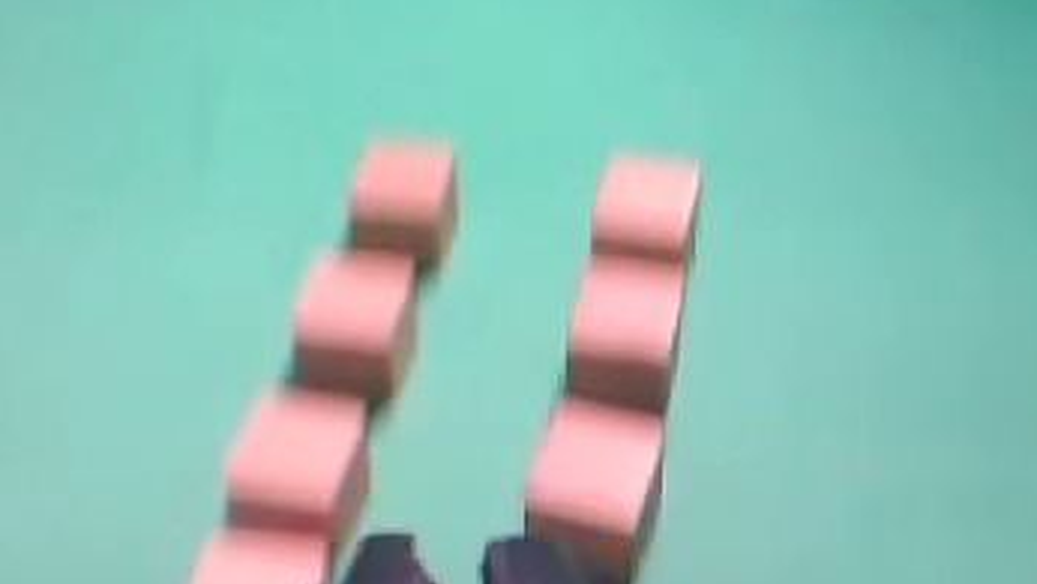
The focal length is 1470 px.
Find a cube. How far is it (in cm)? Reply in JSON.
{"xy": [295, 465], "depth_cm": 37.2}
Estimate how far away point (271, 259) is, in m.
0.470
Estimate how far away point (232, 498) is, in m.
0.370
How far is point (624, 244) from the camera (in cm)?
44.6
